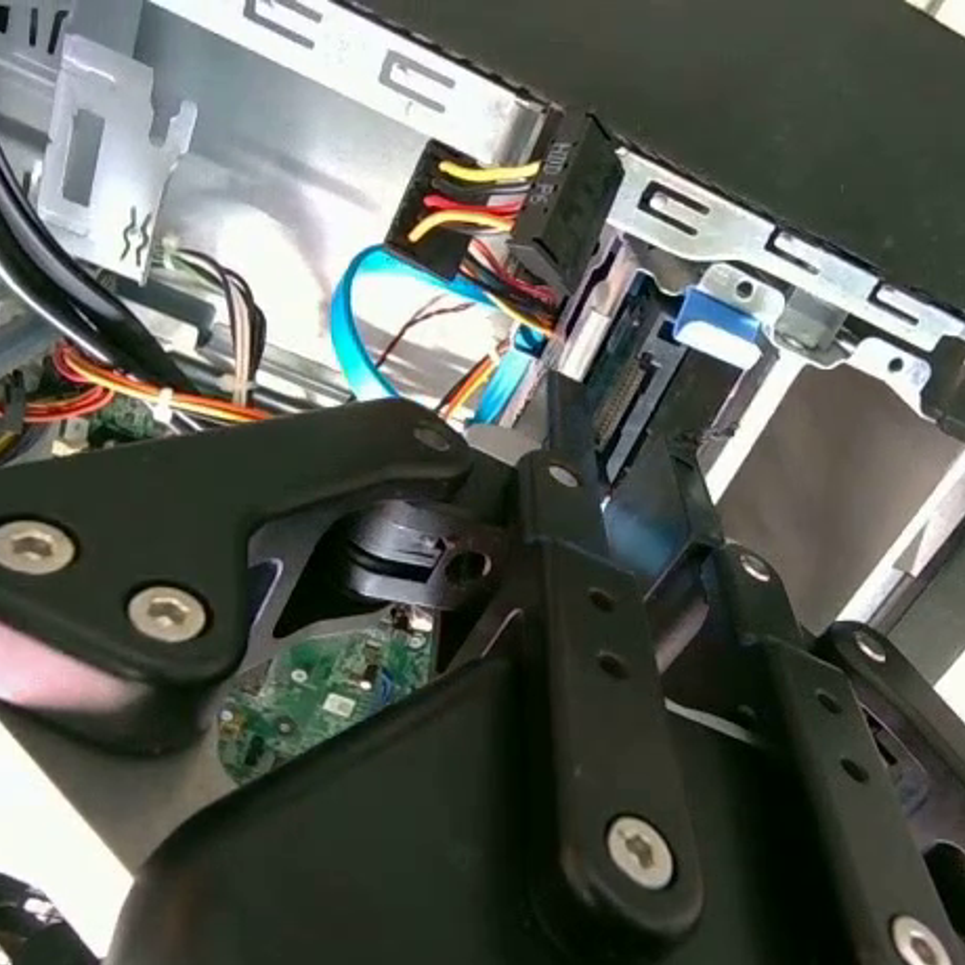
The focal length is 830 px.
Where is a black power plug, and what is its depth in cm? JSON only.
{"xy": [554, 194], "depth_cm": 12.5}
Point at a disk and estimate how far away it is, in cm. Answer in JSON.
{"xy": [628, 368], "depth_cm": 17.7}
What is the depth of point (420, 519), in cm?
10.9
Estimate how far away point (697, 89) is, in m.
0.129
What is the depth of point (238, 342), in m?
0.261
